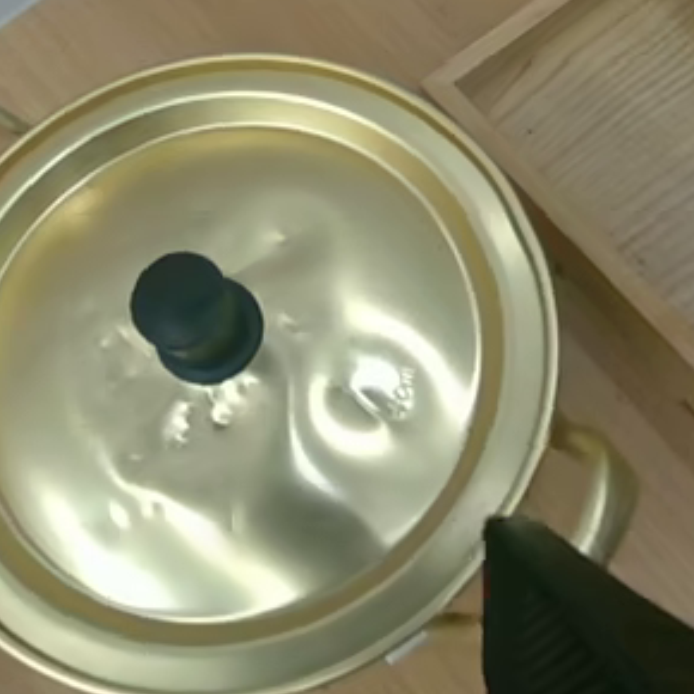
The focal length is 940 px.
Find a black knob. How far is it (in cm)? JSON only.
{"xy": [195, 312], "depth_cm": 20.7}
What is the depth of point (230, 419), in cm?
22.4
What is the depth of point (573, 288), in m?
0.300
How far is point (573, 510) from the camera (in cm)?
27.7
